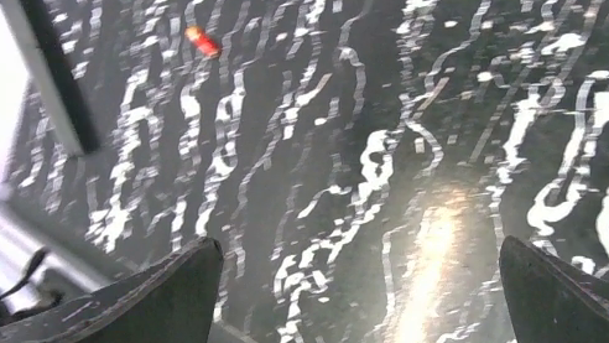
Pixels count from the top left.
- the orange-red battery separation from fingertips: 15.5 inches
